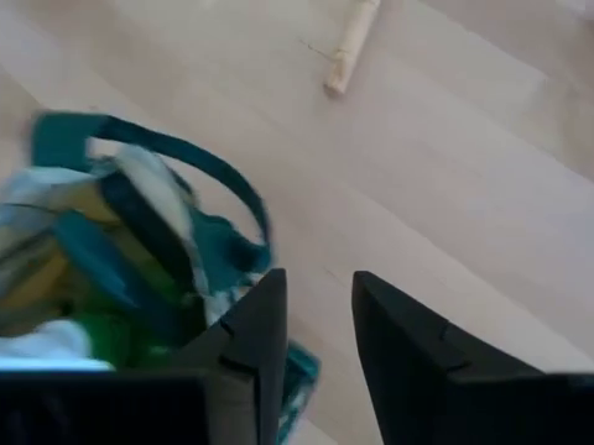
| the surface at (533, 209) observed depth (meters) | 0.261 |
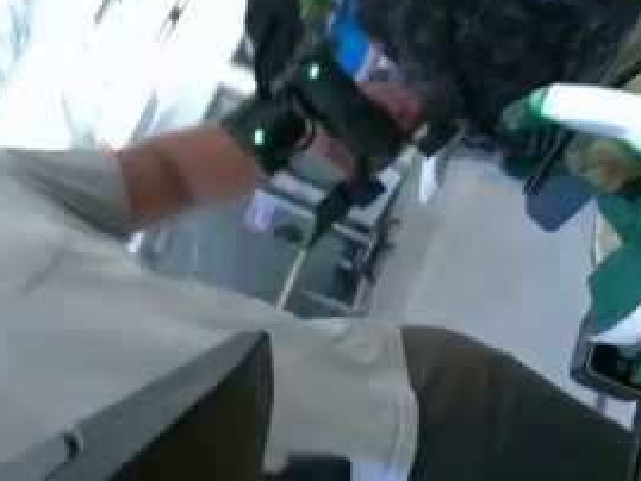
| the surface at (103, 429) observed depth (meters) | 0.078 |
